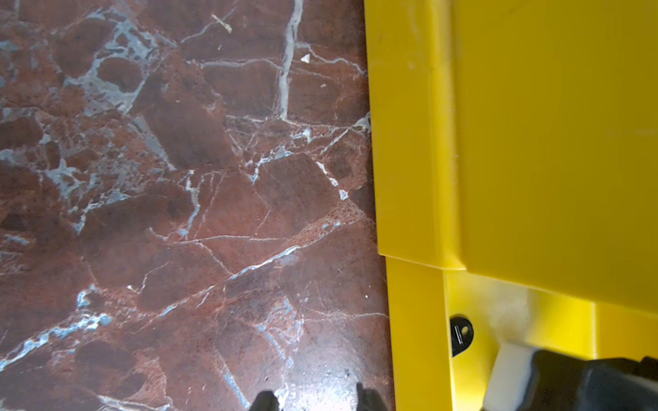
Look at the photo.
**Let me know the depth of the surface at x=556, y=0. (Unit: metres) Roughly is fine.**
0.09

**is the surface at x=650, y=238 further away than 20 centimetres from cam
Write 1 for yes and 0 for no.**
0

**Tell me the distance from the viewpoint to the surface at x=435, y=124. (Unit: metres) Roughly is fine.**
0.13

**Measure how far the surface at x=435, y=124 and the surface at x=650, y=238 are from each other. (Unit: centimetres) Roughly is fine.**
8

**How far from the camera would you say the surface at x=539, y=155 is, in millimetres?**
93

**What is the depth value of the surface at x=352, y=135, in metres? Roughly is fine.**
0.20

